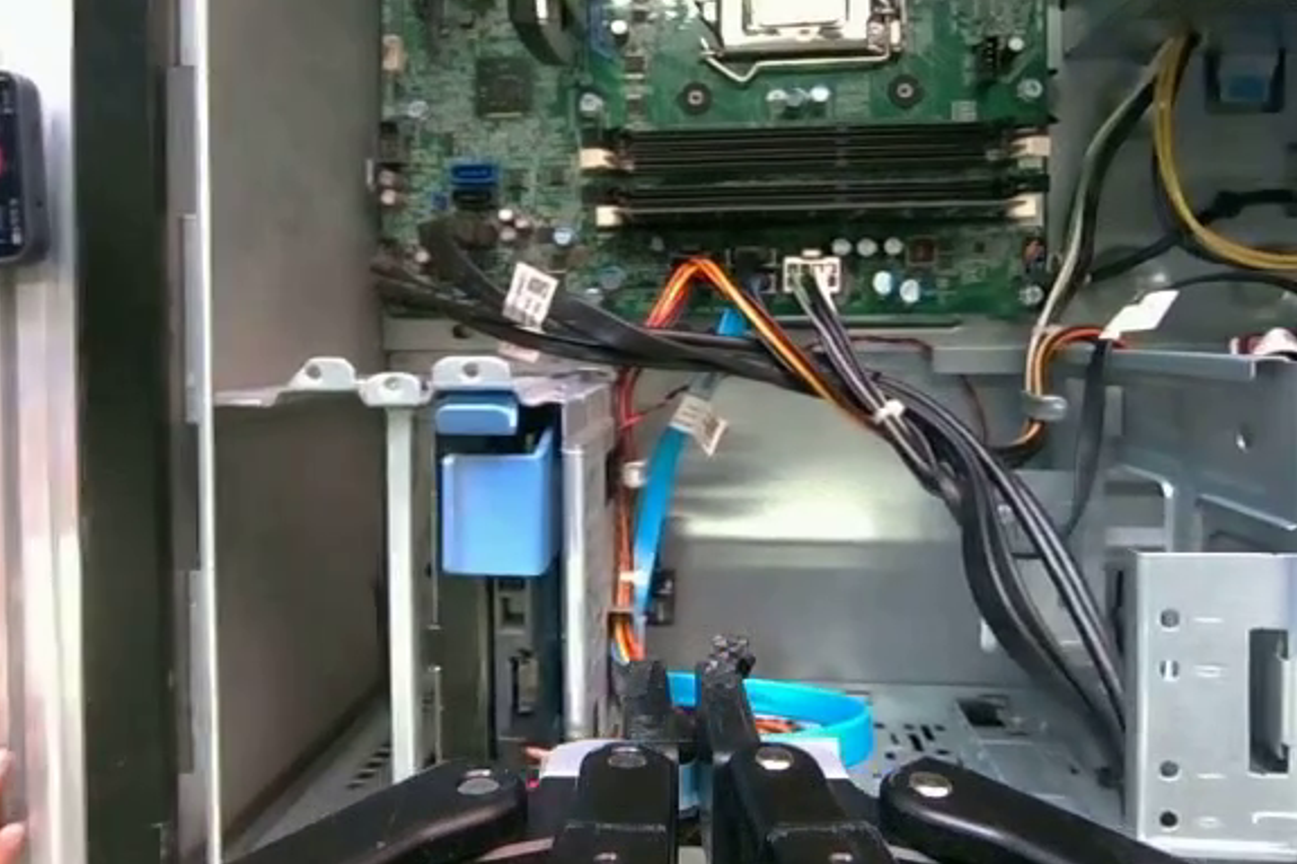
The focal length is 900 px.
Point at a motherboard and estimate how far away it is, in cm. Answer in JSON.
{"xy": [731, 30], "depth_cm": 32.4}
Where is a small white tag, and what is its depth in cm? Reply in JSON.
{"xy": [531, 289], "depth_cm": 26.3}
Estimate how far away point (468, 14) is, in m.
0.335
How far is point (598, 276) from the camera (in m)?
0.331
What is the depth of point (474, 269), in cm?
27.4
